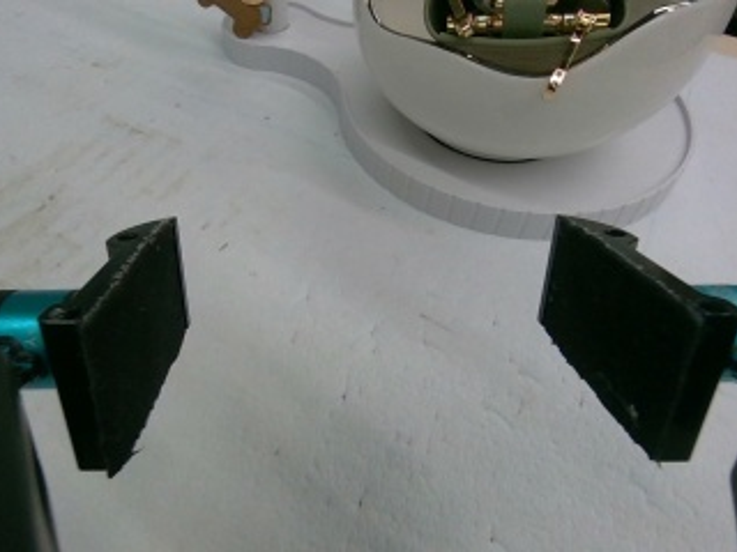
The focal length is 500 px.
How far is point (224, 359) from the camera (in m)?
0.17
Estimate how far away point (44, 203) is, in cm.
22.0
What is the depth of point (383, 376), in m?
0.17
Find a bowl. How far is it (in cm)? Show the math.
Pixel: (528, 109)
Opposite edges: (376, 80), (689, 80)
Size in pixels = 689 - 376 = 313 px
Actual size ≈ 10.8 cm
Depth = focal length × actual size / size in pixels = 500 × 10.8 / 313 = 17.3 cm
